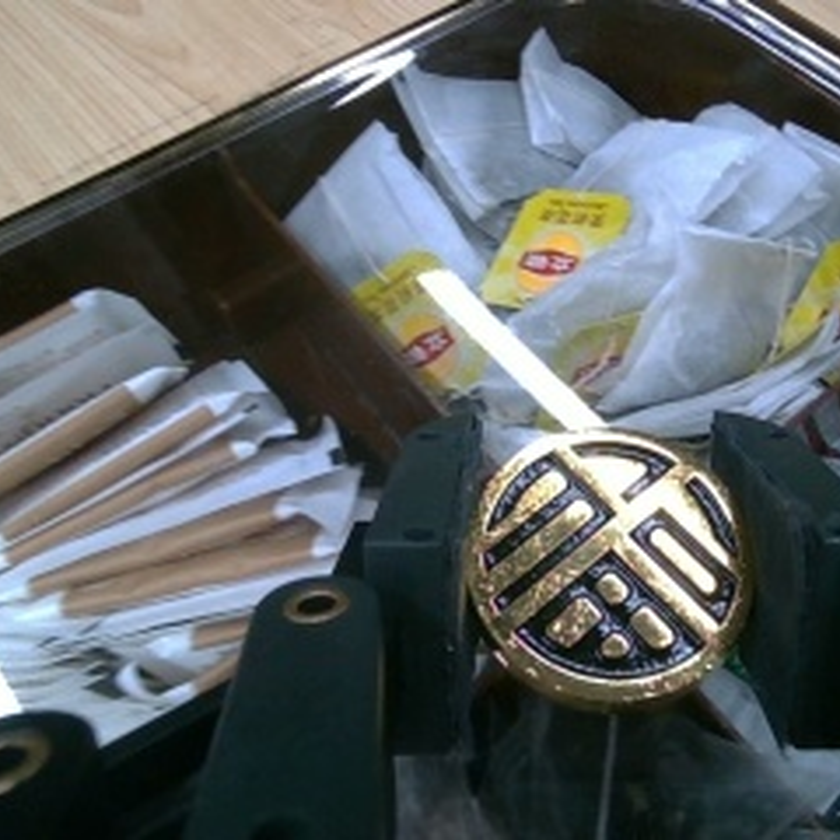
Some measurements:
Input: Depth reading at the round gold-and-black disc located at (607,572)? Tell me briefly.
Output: 7.6 cm or so.
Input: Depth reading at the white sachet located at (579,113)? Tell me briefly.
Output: 19.3 cm or so.
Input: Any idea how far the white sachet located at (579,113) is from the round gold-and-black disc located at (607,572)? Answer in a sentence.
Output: That's roughly 15.0 cm.
